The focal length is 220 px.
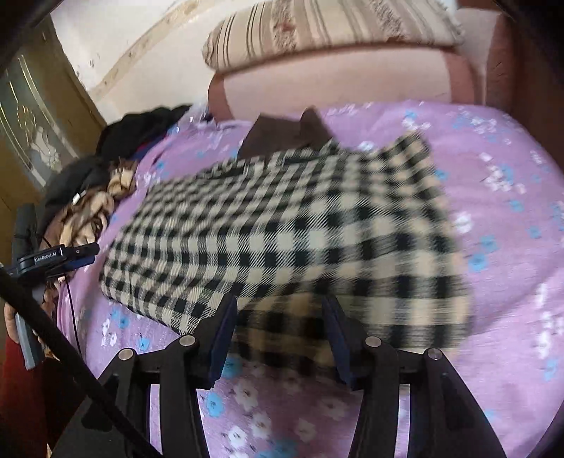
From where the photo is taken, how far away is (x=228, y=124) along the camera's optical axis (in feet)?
1.87

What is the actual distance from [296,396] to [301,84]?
588 mm

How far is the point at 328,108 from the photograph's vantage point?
43.7cm

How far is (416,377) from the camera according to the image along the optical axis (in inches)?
2.38

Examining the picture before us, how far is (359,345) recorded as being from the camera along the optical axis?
77mm

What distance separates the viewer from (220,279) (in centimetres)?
20.3

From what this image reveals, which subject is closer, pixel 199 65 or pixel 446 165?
pixel 446 165

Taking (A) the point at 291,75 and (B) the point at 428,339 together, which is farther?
(A) the point at 291,75

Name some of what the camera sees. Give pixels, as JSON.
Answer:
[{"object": "checked garment", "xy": [289, 233]}]

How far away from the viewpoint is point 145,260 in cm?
25.7

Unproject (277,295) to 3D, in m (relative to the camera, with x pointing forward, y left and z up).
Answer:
(0.171, 0.001, -0.044)

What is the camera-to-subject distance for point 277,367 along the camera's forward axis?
0.15m

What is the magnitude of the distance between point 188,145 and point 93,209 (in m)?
0.32

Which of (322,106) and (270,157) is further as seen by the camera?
(322,106)

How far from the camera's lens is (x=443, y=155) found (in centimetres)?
22.6

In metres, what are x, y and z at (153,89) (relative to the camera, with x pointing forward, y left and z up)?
(0.750, 0.628, 0.762)

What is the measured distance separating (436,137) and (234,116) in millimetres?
525

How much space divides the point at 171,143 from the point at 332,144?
20.57 inches
